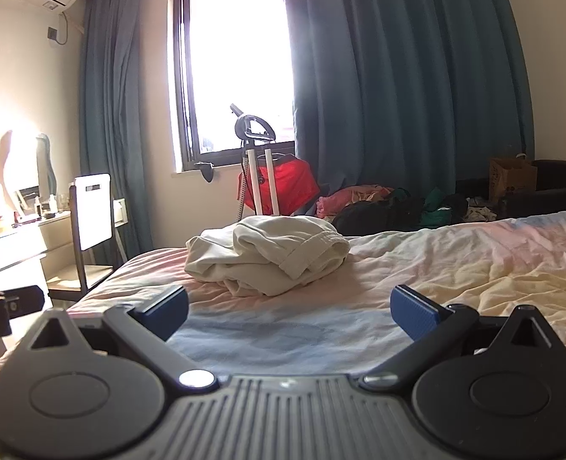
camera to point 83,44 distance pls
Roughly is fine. 1.7m.
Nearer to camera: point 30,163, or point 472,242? Point 472,242.
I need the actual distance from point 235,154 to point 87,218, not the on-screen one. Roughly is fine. 1.0m.
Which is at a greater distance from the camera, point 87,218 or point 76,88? Point 76,88.
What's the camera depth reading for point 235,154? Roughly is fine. 2.0m.
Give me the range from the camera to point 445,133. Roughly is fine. 1.6m.
